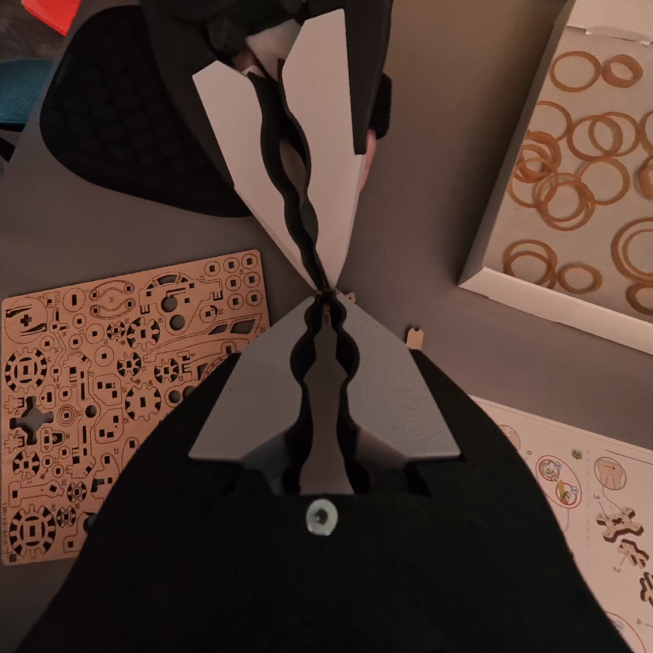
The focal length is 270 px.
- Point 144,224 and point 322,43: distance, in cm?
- About 15.6 centimetres, straight-line.
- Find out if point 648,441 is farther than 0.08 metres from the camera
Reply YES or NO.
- YES.
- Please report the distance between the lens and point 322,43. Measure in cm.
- Depth: 9.4 centimetres.
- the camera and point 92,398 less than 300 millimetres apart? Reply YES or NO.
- YES.
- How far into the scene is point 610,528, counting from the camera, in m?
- Point 610,528 sits about 0.134 metres away.
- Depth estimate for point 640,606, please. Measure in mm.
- I'd estimate 124 millimetres.
